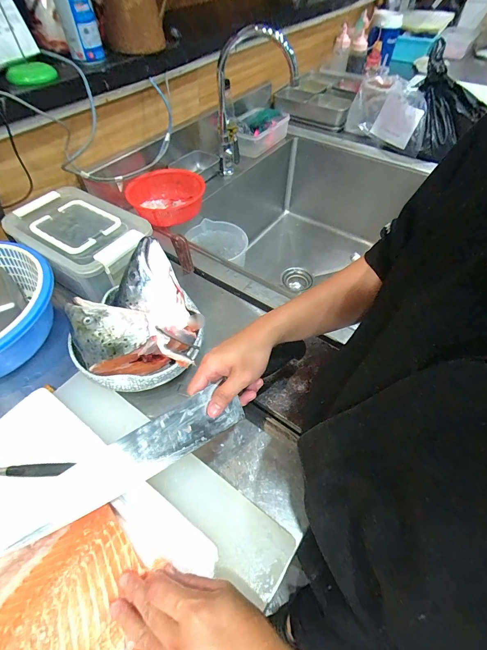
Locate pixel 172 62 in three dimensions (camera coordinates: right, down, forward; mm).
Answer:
(-180, -663, 786)

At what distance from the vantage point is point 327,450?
26.3cm

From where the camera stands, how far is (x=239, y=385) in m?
0.370

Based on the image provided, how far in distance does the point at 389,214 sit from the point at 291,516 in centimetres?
110.6

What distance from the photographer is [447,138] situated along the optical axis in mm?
905

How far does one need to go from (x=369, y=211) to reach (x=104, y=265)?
3.344 feet

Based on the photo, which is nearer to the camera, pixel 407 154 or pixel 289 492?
pixel 289 492

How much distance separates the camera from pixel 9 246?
0.566 meters

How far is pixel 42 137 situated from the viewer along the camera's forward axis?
624mm

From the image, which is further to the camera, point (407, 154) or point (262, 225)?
point (262, 225)

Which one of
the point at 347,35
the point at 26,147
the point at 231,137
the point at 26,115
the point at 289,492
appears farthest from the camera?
the point at 347,35

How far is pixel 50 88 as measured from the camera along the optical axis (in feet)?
1.912

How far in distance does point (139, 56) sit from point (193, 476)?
0.835 meters

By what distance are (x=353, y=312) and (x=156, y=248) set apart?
315 millimetres

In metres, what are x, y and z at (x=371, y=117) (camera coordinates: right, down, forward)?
(0.414, -0.670, 1.006)

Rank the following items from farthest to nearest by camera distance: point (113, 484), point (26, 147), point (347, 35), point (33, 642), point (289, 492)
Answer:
1. point (347, 35)
2. point (26, 147)
3. point (289, 492)
4. point (113, 484)
5. point (33, 642)

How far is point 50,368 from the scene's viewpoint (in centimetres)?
52.7

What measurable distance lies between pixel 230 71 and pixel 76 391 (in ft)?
3.230

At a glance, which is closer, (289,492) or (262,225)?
(289,492)

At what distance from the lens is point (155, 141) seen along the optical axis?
32.77 inches

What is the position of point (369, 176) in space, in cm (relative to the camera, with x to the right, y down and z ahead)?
(45.7, -53.5, 112.4)

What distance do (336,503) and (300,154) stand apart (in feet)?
3.869

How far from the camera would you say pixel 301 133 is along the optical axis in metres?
1.080
